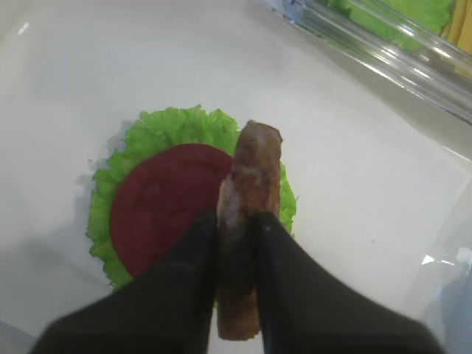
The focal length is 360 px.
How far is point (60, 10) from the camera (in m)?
0.220
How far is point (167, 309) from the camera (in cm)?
6.2
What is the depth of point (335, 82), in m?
0.249
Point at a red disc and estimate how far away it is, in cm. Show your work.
Pixel: (174, 186)
Opposite edges: (113, 242), (220, 150)
Size in the image = sqrt((220 - 113)**2 + (242 - 150)**2) = 141 px
Real size ~ 7.6 cm
Depth = focal length * real size / size in the image = 360 * 7.6 / 141 = 19.4 cm
